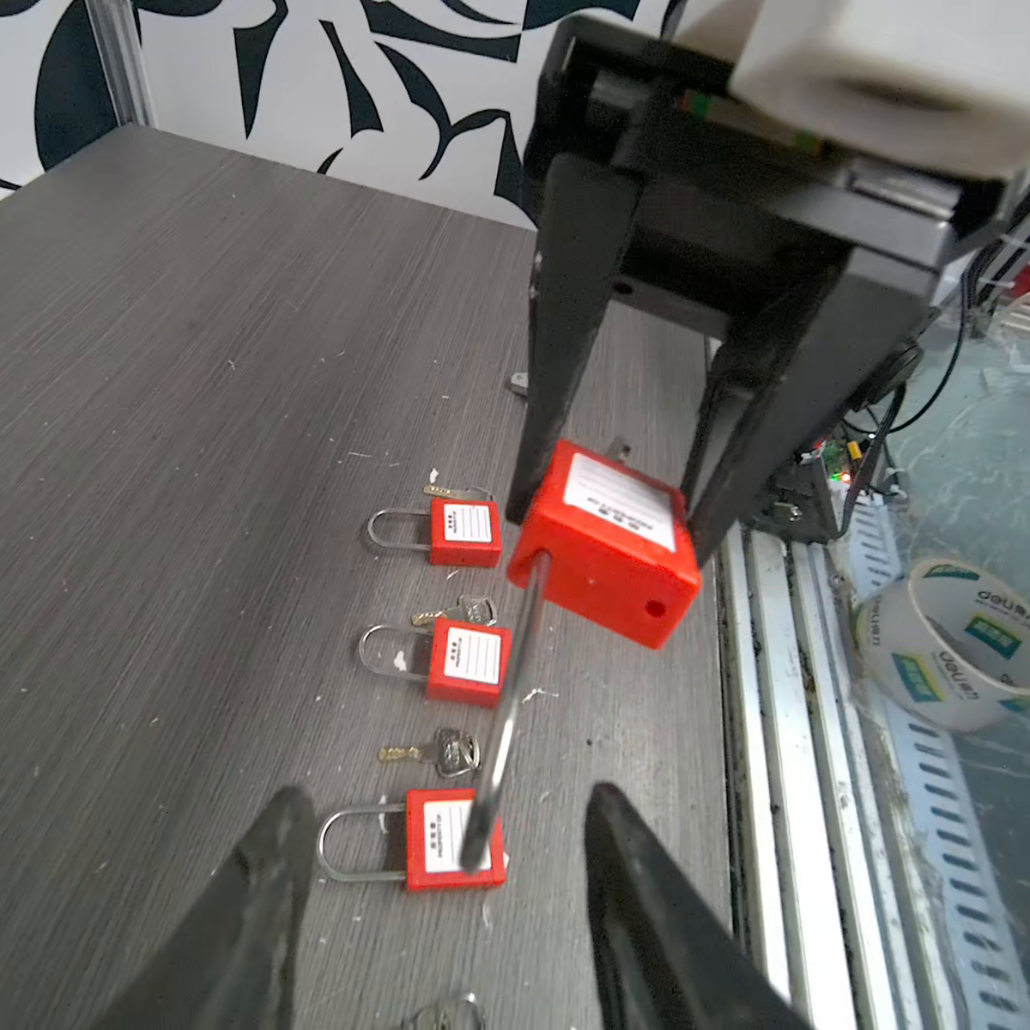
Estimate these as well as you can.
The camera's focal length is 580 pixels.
> Check whether the width of the tape roll located at (x=946, y=652) is under 4 centimetres.
A) No
B) Yes
A)
> Does the red padlock located at (x=608, y=520) surpass 9 centimetres in width?
A) No
B) Yes
A)
> How far from the camera would you say the silver key located at (x=470, y=609) is?
A) 115.1 centimetres
B) 53.4 centimetres
C) 36.3 centimetres
D) 78.4 centimetres
C)
